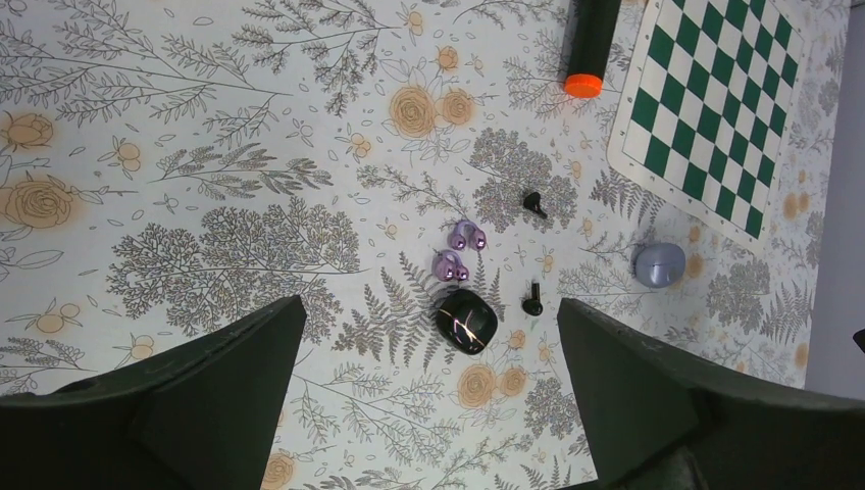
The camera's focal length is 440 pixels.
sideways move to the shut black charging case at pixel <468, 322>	Right: 2.9cm
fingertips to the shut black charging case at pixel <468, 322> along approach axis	9.9cm
